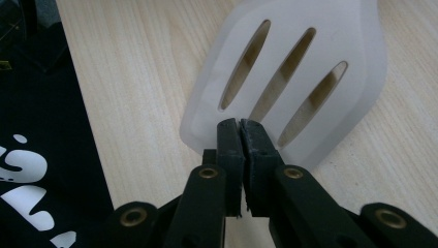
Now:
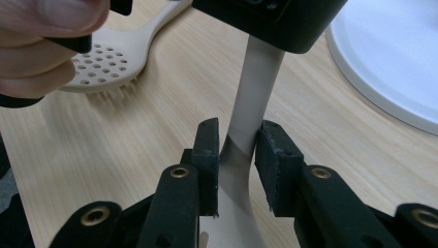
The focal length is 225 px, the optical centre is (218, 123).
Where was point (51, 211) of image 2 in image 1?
[95, 30]
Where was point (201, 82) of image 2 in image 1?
out of view
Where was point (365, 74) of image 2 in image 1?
out of view
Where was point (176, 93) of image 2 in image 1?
out of view
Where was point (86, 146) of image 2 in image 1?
out of view
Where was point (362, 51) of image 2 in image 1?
out of view
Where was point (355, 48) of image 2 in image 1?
out of view
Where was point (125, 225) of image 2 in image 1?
on the gripper
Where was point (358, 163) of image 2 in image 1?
out of view
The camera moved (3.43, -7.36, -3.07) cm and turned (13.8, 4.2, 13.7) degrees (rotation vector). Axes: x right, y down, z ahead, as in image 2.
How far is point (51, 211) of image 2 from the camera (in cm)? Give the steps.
In image 1: (95, 30)
Lens distortion: small
Without the rotation = (95, 30) rotated by (-13.8, -4.2, -13.7) degrees = (68, 118)
Parallax in y = 118 - 211 = -93 px
Pixels from centre = 118 - 123 = -5 px
Depth = (focal length · move down - pixels from centre · move ahead) / parallax = (225 · (-7.36) - (-5) · (-3.07)) / (-93) = (-1656 - 15.35) / (-93) = -1671.35 / (-93) = 18.0 cm
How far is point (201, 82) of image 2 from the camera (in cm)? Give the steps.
In image 1: out of view, so can't triangulate
Estimated depth ≈ 20.9 cm
